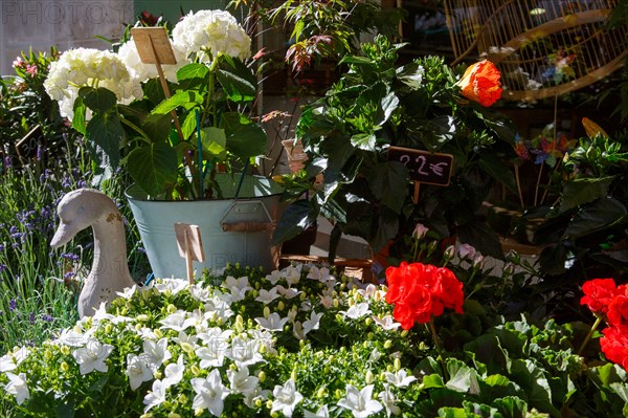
1. For this image, determine the depth of the ceramic duck statue near (104, 245). (in metres) No need to be exact. Tell me briefly.
2.3 m from the camera.
2. How far off is the potted plant near (179, 136) from whoever took this picture? (in metres) No need to be exact. Tell me briefly.
It's about 2.5 m away.
3. Estimate the true distance between the wooden plant label stake near (157, 56) and the galvanized metal bucket near (214, 223). (in metres) No need to be exact. Tell me briefly.
Best guess: 0.4 m.
4. camera to the wooden plant label stake near (157, 56) distance pls
(in metres) No need to be exact. Tell me briefly.
2.4 m or so.
5. The galvanized metal bucket near (214, 223) is how far from the camera? (in metres) No need to be exact. Tell me briefly.
Roughly 2.4 m.
6. The black chalkboard price tag near (423, 167) — depth? (in metres) No need to be exact. Tell me briefly.
The camera is 2.3 m from the black chalkboard price tag near (423, 167).
7. In terms of distance from the camera, by what margin does the point at (194, 25) exceed the point at (452, 334)? (in metres) No need to be exact. Tell me briefly.
0.3 m, approximately.
